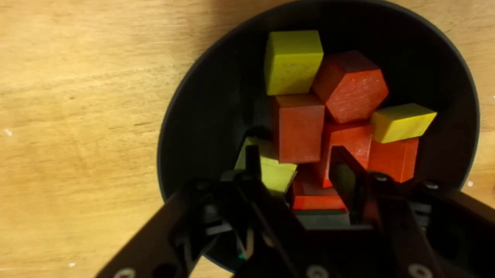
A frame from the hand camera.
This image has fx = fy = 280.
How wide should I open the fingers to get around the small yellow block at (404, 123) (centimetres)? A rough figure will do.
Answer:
I'd estimate 2 centimetres.
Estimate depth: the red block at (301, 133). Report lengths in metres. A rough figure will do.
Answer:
It's 0.17 metres away.
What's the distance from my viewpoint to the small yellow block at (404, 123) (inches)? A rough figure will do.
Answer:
Its depth is about 7 inches.
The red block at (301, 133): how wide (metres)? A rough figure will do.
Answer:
roughly 0.03 metres
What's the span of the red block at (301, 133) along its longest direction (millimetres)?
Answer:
Estimated 43 millimetres.
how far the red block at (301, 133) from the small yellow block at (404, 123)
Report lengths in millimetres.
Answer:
Just about 60 millimetres.
